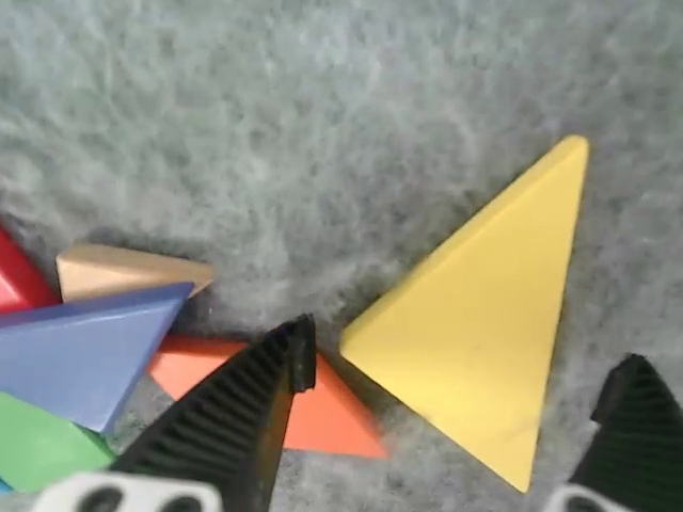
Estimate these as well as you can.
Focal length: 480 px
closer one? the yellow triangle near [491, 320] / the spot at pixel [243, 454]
The spot at pixel [243, 454] is closest.
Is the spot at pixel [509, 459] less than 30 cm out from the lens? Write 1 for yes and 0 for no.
1
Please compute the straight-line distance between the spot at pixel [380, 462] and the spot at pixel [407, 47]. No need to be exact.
Around 11 cm.
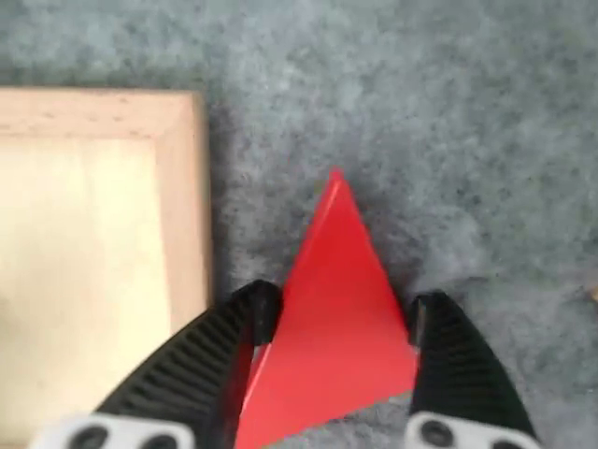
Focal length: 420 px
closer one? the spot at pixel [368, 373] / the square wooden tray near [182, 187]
The square wooden tray near [182, 187] is closest.
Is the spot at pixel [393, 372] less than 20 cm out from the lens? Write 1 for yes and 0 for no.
1
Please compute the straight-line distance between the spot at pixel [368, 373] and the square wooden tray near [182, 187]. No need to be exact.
Around 7 cm.
